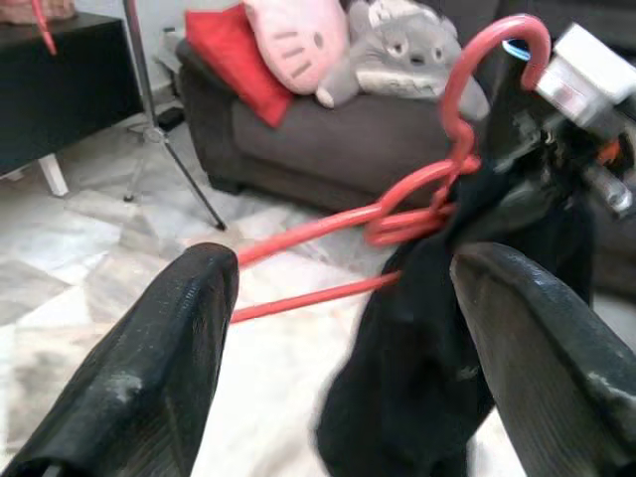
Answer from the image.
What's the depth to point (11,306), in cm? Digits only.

109.3

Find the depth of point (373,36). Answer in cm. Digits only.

121.9

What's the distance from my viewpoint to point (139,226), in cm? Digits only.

138.3

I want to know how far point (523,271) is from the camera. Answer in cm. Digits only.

7.8

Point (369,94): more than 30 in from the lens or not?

Yep

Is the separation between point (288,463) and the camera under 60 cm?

Nope

